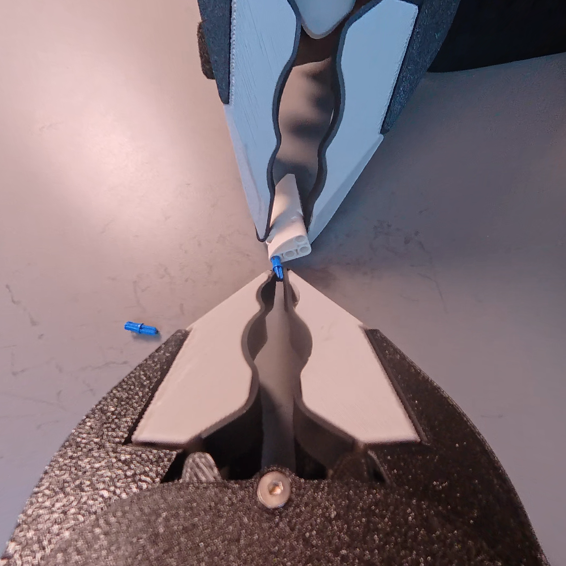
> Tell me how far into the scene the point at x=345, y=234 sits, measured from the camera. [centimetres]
17.4
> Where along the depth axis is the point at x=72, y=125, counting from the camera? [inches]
8.1
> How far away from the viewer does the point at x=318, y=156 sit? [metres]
0.147
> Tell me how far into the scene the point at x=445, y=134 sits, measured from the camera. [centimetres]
19.8
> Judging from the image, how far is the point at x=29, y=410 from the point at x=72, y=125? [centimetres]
18.1
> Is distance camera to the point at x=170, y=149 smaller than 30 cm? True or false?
true
